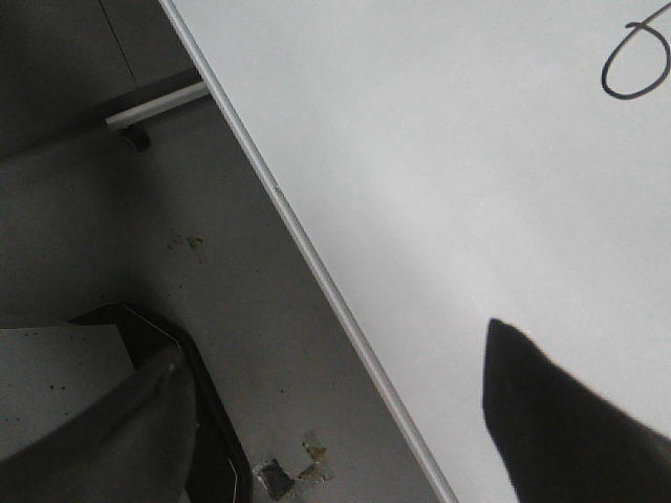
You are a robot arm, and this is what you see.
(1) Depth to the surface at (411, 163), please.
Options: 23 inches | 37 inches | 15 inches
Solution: 15 inches
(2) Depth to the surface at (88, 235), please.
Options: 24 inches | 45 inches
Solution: 45 inches
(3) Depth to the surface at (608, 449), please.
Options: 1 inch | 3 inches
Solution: 3 inches
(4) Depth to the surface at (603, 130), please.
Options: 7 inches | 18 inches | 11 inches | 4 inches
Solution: 11 inches
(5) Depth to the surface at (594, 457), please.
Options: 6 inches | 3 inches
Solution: 3 inches
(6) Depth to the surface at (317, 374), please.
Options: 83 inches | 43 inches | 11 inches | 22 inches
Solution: 43 inches
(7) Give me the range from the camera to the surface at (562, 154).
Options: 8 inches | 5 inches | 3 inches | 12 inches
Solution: 12 inches
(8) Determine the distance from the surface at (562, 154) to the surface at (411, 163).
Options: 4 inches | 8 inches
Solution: 4 inches
